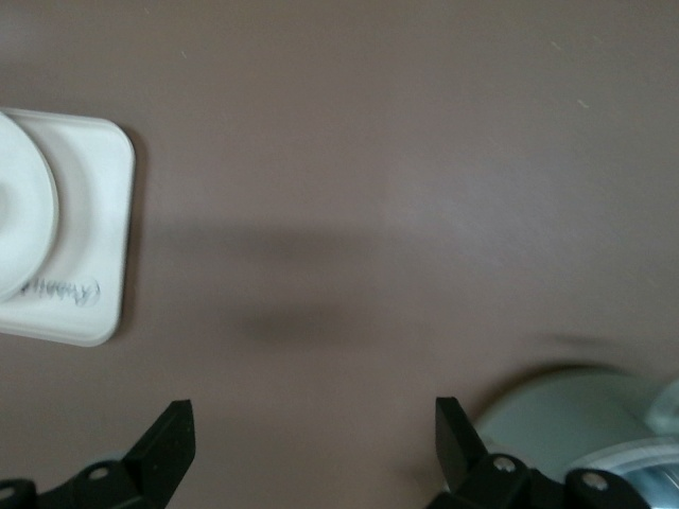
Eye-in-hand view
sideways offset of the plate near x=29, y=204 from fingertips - left: 30.6 centimetres
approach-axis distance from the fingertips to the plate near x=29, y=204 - 26.5 centimetres
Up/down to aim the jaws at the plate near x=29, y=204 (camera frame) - up
